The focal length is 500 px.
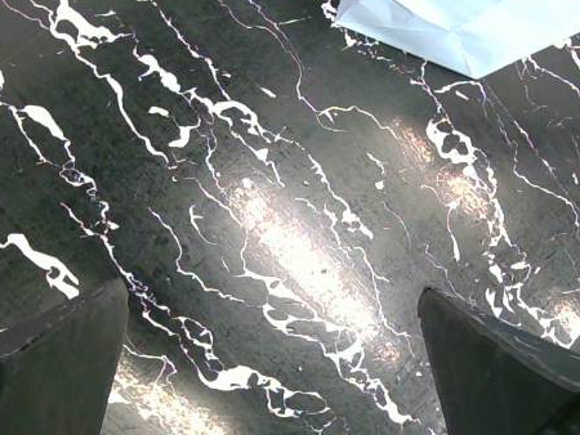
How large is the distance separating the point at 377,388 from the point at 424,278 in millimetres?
82

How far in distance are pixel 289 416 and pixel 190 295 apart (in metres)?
0.102

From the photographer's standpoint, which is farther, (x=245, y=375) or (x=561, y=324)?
(x=561, y=324)

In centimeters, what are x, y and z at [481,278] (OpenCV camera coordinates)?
(13.7, 4.4, 36.1)

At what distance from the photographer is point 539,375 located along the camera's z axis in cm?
8.3

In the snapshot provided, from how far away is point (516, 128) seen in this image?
372mm

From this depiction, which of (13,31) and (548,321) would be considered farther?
(548,321)

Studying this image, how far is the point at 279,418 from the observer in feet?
1.040

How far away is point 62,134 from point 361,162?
0.609 ft

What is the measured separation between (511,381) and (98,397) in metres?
0.096

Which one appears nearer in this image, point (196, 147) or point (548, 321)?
point (196, 147)

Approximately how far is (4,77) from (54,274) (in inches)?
4.50

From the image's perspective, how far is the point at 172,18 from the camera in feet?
1.004

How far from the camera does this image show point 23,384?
0.087m

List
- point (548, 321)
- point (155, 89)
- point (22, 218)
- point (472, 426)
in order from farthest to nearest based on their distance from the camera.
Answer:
point (548, 321), point (155, 89), point (22, 218), point (472, 426)

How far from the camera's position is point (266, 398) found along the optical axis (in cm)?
31.5

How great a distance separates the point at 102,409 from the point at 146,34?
240 mm

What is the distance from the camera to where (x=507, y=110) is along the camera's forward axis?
0.370 metres

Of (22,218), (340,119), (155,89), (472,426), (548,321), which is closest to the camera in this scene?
(472,426)

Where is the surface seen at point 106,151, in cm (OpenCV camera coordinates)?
(-10.8, -3.9, 29.3)

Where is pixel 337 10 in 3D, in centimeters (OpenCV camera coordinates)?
(3.1, -13.6, 33.5)

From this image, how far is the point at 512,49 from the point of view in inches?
12.29

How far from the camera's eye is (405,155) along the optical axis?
346 mm
